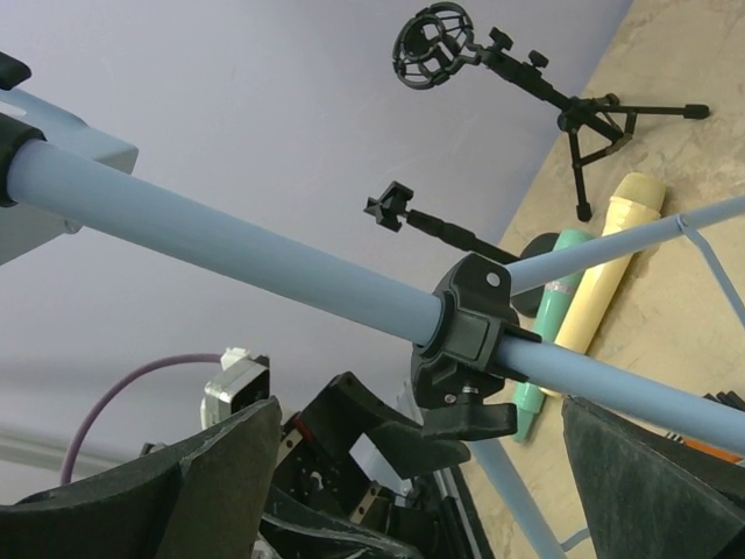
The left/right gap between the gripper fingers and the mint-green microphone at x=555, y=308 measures 0.140 metres right.
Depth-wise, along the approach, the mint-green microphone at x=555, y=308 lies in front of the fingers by 0.296 metres.
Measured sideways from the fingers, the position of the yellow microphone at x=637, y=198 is 0.200 metres right.
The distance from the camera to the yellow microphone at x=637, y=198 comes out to 0.469 metres.
